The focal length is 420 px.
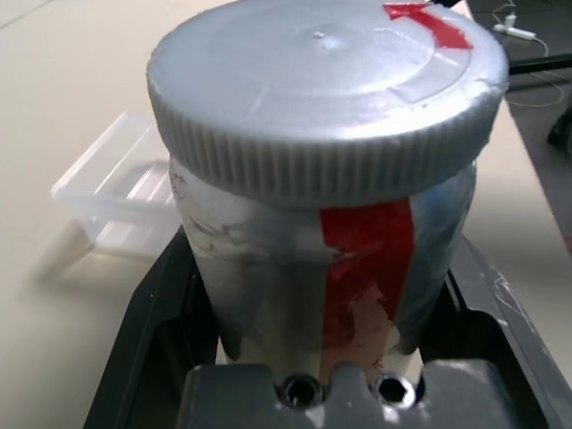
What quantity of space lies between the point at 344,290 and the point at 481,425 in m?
0.03

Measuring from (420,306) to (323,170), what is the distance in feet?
0.13

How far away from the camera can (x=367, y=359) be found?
0.267 feet

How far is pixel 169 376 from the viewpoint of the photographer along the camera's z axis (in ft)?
0.26

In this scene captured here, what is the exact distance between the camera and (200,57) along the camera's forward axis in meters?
0.06

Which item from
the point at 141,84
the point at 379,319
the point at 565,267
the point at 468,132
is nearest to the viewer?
the point at 468,132

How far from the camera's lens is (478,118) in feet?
0.17

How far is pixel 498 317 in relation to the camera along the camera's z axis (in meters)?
0.07

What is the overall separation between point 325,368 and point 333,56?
0.06 meters

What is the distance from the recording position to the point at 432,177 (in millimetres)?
55

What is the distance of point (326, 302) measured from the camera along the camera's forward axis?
68 millimetres

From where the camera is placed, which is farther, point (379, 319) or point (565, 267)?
point (565, 267)

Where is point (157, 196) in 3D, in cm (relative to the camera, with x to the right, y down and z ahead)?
(-8.8, -1.3, 28.3)

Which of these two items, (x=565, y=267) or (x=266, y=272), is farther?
(x=565, y=267)

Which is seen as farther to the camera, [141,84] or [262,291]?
[141,84]

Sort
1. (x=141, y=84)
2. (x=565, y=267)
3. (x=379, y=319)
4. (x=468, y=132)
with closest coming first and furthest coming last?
(x=468, y=132)
(x=379, y=319)
(x=565, y=267)
(x=141, y=84)

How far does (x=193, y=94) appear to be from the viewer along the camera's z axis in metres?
0.06

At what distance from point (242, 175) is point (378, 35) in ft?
0.11

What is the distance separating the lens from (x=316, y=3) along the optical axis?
7.5 centimetres

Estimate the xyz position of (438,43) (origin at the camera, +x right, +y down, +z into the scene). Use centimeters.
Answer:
(2.4, -2.7, 6.3)

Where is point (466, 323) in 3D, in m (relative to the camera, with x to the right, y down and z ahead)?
(0.034, 0.021, 0.079)

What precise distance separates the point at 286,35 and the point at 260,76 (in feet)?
0.04
